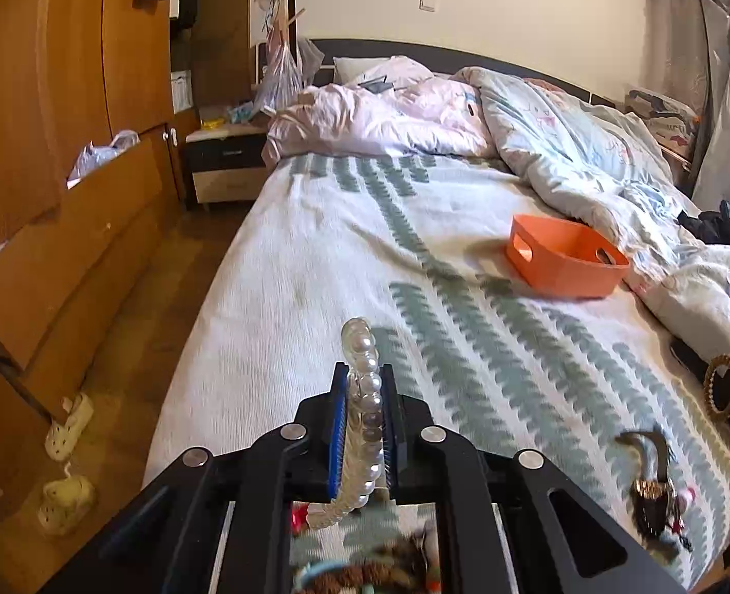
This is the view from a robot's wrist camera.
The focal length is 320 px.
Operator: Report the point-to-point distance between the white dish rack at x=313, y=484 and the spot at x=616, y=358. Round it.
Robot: Not visible
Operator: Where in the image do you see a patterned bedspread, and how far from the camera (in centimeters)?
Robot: x=317, y=245, 47cm
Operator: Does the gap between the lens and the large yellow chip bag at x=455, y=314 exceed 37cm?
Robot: No large yellow chip bag in view
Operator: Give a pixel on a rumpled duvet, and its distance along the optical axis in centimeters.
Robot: x=563, y=132, 93cm
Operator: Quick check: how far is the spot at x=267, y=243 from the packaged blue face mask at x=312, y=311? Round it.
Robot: Not found
